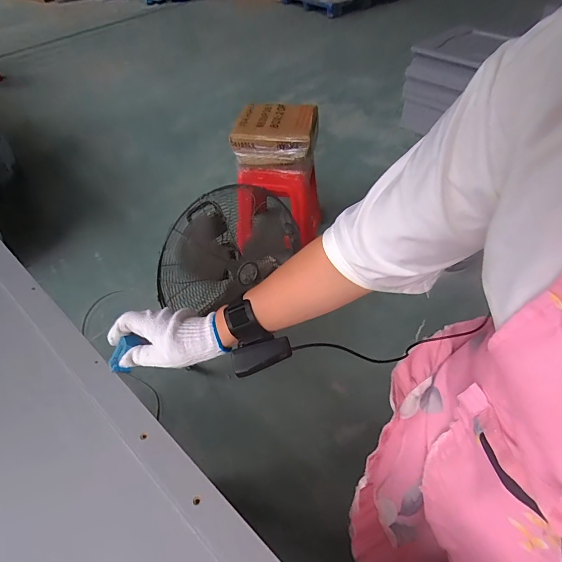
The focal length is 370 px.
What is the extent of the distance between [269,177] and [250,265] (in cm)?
42.1

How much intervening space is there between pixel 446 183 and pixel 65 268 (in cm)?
207.9

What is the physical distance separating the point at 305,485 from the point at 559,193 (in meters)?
1.031

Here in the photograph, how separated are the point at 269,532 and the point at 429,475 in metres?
0.611

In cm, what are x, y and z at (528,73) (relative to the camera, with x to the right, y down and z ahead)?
(14.1, -11.9, 21.0)

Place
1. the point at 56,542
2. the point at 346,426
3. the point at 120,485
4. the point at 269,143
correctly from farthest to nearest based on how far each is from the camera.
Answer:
the point at 269,143, the point at 346,426, the point at 120,485, the point at 56,542

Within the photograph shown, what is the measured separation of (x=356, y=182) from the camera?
2029 millimetres

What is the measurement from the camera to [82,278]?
196.1 cm

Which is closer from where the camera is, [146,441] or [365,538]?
[146,441]

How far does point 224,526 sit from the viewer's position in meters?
0.367

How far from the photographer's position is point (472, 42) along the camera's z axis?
3.884ft

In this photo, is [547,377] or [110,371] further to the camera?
[110,371]

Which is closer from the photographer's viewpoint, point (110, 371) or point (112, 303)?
point (110, 371)

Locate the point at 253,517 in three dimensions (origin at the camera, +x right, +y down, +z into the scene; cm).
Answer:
(-7.1, 61.2, 95.2)

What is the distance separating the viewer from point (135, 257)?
6.884 ft

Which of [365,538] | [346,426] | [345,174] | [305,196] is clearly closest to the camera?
[365,538]

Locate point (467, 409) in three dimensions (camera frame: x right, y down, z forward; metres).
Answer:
(0.211, 0.145, 0.414)

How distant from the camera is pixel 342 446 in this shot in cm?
112.9

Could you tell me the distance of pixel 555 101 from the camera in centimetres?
19.3

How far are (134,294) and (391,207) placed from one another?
5.078 ft

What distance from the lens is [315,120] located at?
141.4 centimetres

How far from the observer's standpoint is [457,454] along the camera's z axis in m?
0.453

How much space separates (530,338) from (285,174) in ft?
4.256
